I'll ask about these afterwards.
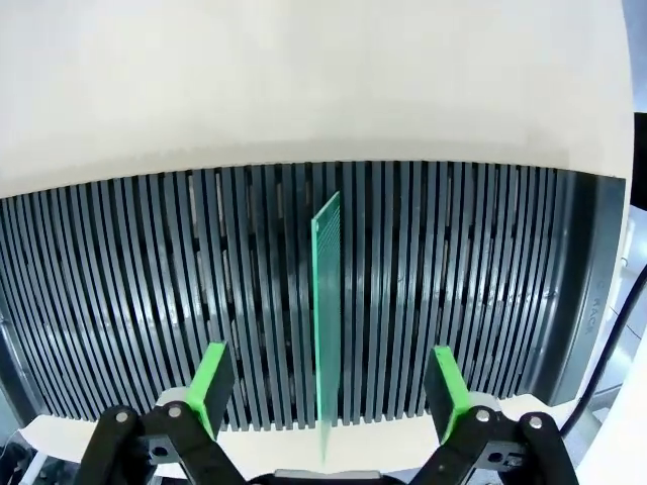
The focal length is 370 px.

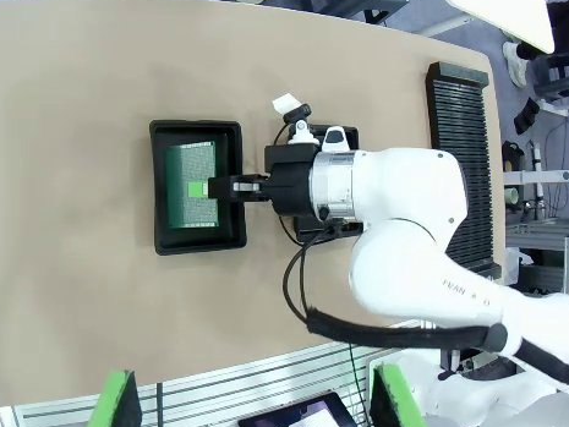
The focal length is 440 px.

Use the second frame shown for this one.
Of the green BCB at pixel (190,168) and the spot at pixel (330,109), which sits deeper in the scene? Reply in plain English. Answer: The farther one is the spot at pixel (330,109).
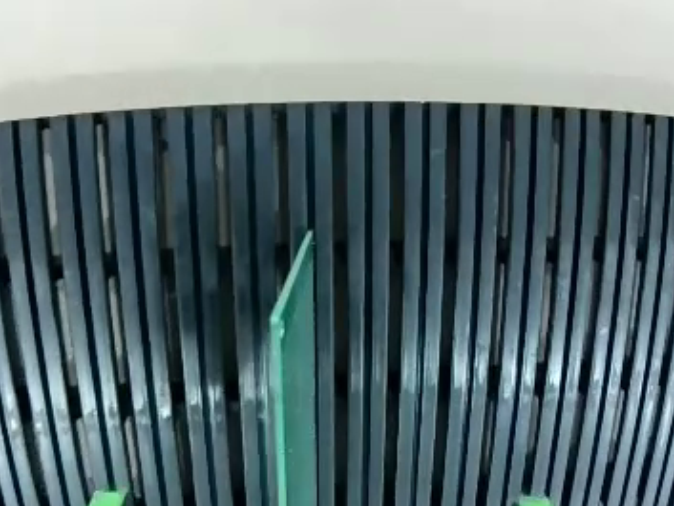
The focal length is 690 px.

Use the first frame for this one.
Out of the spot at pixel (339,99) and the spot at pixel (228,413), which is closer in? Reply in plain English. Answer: That's the spot at pixel (339,99).
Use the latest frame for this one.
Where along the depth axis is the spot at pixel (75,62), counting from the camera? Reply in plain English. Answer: 189 millimeters.
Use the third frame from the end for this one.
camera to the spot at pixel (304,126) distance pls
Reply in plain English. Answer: Close to 198 millimeters.
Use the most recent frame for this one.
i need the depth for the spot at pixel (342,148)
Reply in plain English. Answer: The depth is 187 millimeters.
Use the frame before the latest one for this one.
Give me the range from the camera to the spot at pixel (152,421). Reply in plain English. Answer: 742 millimeters from the camera.
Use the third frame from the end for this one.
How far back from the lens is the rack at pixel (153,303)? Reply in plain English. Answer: About 201 millimeters.
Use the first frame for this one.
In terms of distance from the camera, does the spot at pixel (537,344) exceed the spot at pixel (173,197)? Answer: yes
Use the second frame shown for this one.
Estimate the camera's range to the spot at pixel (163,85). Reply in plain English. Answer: Roughly 622 millimeters.
